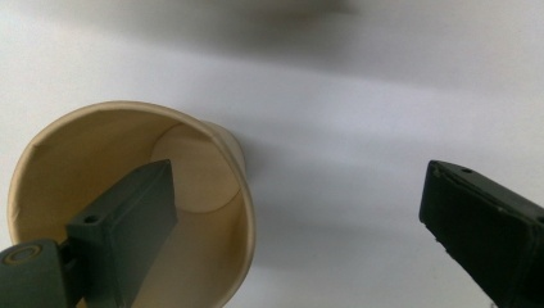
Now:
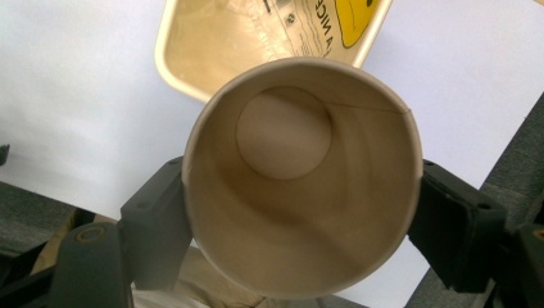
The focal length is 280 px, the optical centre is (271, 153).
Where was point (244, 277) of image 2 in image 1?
moved
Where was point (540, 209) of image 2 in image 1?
out of view
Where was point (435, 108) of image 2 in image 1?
out of view
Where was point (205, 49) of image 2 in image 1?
out of view
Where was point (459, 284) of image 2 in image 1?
on the gripper
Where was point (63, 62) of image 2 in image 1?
out of view
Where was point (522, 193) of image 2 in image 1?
out of view
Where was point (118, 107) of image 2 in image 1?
out of view
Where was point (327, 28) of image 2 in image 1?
out of view
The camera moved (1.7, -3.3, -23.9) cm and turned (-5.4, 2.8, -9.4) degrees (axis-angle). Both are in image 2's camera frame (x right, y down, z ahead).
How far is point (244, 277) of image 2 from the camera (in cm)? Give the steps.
Match in image 1: it moved, so can't triangulate
Depth by eye ≈ 7.8 cm
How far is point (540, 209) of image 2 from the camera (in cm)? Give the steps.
Match in image 1: out of view, so can't triangulate
Depth by eye ≈ 122.7 cm
